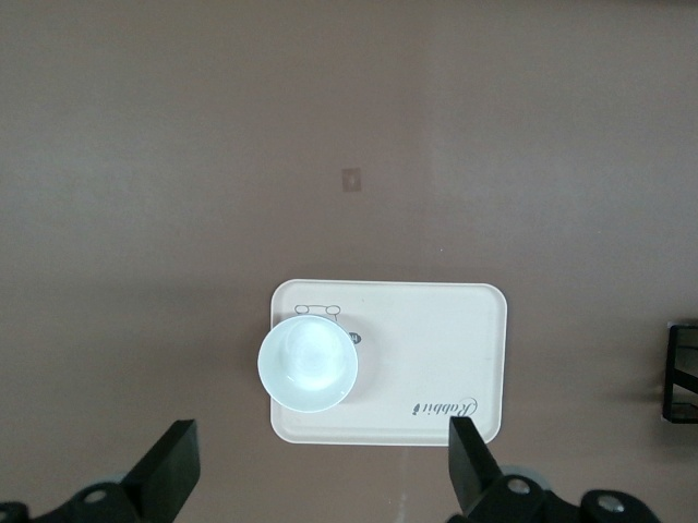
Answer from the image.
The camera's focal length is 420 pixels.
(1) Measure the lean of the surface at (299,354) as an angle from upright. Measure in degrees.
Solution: 87°
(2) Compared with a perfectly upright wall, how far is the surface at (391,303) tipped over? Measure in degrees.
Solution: 90°
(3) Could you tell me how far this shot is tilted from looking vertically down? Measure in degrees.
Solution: 4°
